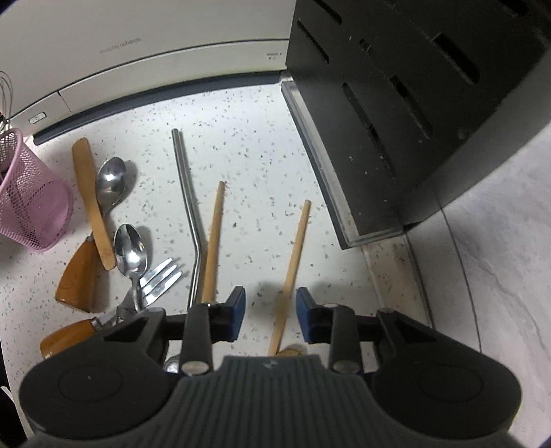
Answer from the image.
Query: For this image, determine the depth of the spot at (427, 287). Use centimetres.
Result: Approximately 15.8 cm
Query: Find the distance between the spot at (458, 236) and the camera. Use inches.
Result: Approximately 4.9 in
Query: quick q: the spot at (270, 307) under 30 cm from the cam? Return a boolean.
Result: True
